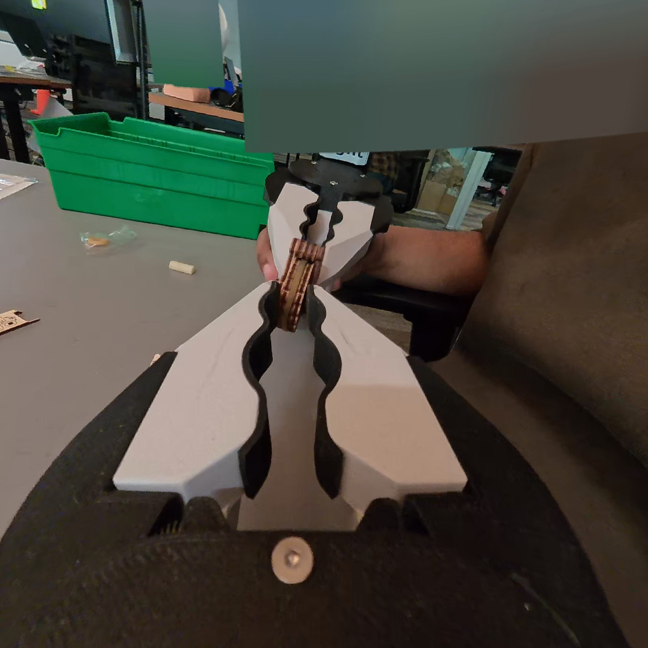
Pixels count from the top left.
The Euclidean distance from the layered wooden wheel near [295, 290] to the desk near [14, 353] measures 21.9 cm.
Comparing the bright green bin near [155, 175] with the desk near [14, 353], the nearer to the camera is the desk.
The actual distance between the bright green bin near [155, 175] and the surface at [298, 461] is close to 39.9 cm.
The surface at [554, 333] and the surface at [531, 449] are 6.4 cm apart.
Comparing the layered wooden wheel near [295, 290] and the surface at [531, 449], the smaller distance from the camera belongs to the layered wooden wheel near [295, 290].
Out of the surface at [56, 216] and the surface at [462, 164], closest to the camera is the surface at [56, 216].
